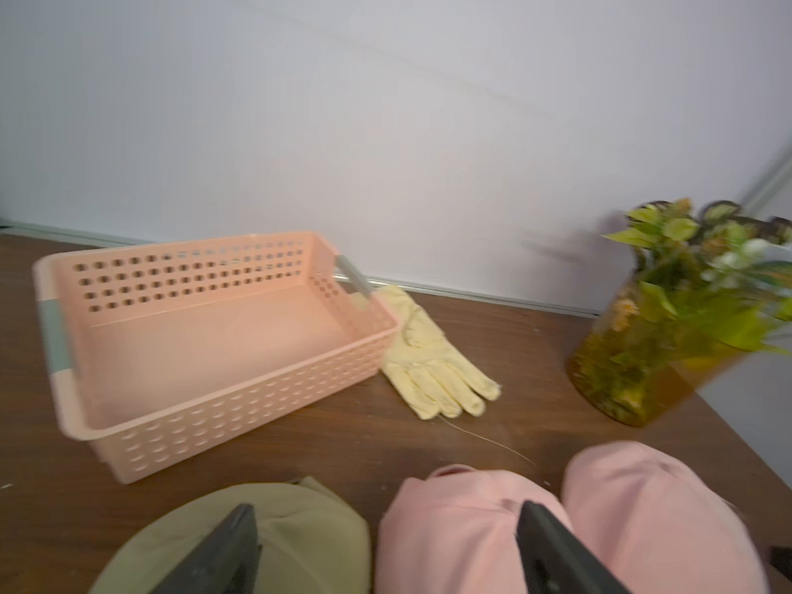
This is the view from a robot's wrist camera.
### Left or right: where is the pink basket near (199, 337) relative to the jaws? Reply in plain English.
That's left.

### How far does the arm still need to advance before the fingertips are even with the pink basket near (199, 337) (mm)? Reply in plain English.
It's 279 millimetres.

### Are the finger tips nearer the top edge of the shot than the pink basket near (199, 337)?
No.

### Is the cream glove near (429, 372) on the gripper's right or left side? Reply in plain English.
I'm going with right.

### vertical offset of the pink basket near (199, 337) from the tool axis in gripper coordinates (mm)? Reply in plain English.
Move 102 millimetres down.

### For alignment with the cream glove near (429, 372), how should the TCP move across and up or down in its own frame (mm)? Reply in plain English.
Move 63 millimetres right and 168 millimetres down.

